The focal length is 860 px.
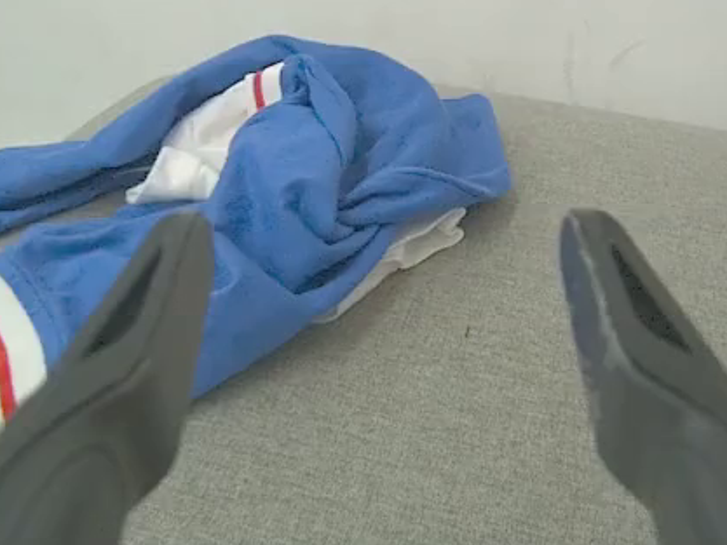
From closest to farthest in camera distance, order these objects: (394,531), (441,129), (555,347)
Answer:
(394,531) → (555,347) → (441,129)

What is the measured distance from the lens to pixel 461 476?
27.7 cm

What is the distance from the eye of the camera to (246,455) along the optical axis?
11.42 inches

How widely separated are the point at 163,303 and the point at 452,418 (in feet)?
0.710

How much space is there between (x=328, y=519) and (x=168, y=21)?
0.551 meters

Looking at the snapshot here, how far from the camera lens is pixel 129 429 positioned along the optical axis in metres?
0.082

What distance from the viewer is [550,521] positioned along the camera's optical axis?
26.4cm

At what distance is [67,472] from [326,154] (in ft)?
0.868

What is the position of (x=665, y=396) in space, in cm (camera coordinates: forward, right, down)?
(7.7, 2.6, 1.1)

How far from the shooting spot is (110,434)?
0.080 m

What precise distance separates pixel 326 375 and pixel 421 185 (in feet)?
0.267

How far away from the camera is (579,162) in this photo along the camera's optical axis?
0.436 m

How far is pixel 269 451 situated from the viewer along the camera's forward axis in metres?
0.290

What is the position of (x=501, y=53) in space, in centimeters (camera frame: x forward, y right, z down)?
(62.9, 10.2, -16.2)

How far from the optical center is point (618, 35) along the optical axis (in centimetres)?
58.9

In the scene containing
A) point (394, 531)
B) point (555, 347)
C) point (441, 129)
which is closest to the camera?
point (394, 531)

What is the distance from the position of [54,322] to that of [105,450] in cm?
25.1

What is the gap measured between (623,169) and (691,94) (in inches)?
8.32

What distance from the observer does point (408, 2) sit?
629 mm

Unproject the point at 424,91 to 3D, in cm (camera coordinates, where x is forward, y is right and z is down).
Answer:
(39.5, 2.7, -8.3)

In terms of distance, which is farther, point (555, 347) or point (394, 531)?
point (555, 347)

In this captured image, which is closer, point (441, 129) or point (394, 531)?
point (394, 531)

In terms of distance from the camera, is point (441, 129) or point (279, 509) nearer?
point (279, 509)
